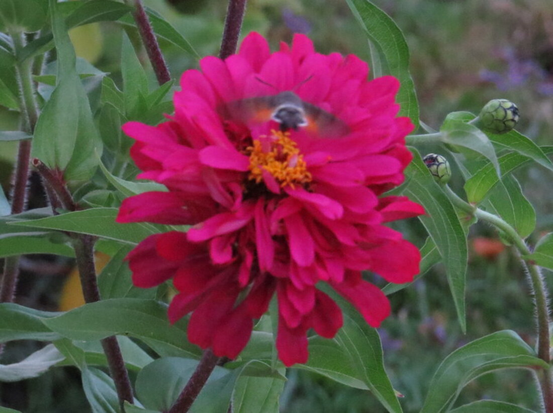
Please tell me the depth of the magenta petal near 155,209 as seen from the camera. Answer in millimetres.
372 millimetres
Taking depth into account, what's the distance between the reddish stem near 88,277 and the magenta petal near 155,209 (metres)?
0.106 metres
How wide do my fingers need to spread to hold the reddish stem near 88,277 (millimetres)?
6 millimetres
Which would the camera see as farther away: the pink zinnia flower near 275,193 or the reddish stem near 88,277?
the reddish stem
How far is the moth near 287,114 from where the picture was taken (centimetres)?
37.1 centimetres
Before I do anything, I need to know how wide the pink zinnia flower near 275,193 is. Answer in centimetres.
10.3 centimetres
